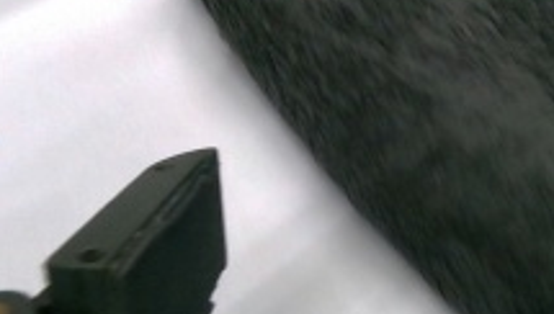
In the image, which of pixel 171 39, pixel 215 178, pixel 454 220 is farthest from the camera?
pixel 171 39

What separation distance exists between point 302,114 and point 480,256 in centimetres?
5.9

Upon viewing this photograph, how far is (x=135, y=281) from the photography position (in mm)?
70

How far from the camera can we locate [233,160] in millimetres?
159

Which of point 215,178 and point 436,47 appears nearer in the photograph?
point 215,178

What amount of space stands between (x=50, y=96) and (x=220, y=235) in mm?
92

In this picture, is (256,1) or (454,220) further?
(256,1)

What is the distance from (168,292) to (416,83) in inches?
3.70

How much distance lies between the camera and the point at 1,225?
15.1 centimetres

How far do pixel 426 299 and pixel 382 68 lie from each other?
6.2 centimetres

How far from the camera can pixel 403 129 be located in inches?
5.54

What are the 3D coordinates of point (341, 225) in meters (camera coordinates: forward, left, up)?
(0.151, -0.018, -0.018)

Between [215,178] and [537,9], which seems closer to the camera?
[215,178]

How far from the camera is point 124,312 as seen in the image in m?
0.068

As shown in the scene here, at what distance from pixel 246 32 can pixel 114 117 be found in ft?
0.145

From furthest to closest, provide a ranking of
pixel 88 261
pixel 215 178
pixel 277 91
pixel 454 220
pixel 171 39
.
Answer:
1. pixel 171 39
2. pixel 277 91
3. pixel 454 220
4. pixel 215 178
5. pixel 88 261

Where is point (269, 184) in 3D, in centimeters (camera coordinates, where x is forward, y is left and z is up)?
(15.6, 0.1, -0.7)

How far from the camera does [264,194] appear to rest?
0.508 ft

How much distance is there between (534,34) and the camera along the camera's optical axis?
15.8 cm

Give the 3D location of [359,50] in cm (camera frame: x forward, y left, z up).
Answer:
(15.0, -2.3, 2.9)

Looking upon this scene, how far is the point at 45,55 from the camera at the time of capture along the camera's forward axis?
0.174 meters

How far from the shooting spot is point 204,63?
0.174m

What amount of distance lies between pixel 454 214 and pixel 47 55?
125 millimetres
